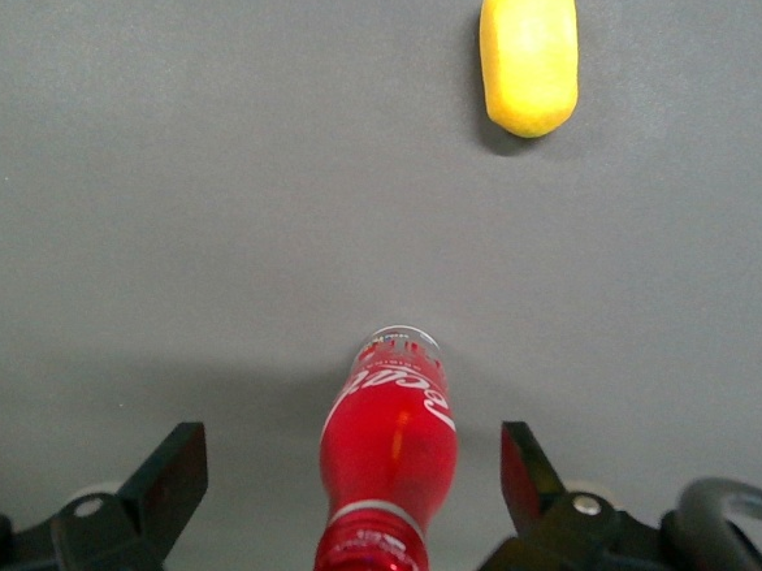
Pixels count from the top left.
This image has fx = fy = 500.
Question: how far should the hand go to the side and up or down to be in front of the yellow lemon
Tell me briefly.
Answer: It needs 8.0 centimeters right and 14.1 centimeters up.

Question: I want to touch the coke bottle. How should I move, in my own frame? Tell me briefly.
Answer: Estimate: 1.4 centimeters right, 0.6 centimeters down and 0.3 centimeters back.

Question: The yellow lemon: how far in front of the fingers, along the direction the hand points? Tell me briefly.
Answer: Looks like 10.0 centimeters.

